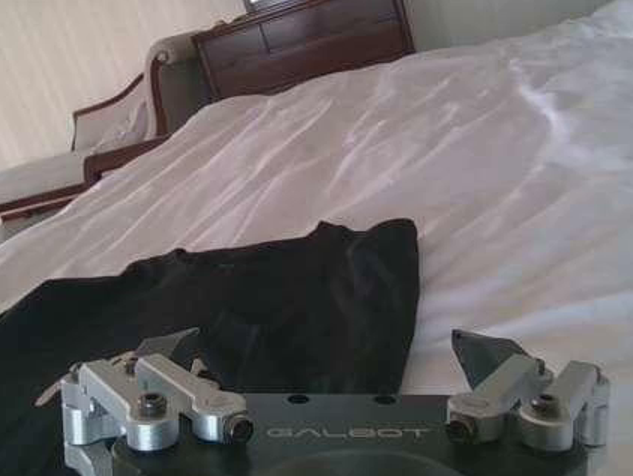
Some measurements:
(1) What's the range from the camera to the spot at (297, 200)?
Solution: Depth: 73.4 centimetres.
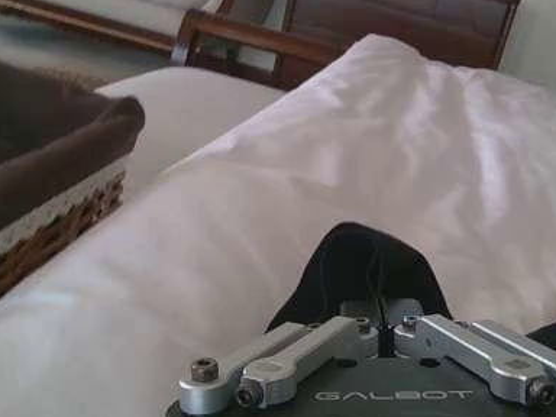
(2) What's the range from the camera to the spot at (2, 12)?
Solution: Depth: 368.9 centimetres.
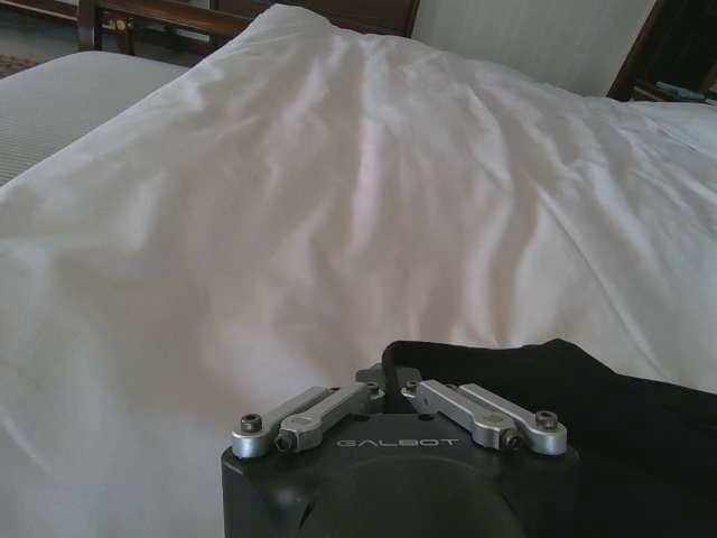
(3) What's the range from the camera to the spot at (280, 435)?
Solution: Depth: 13.5 centimetres.
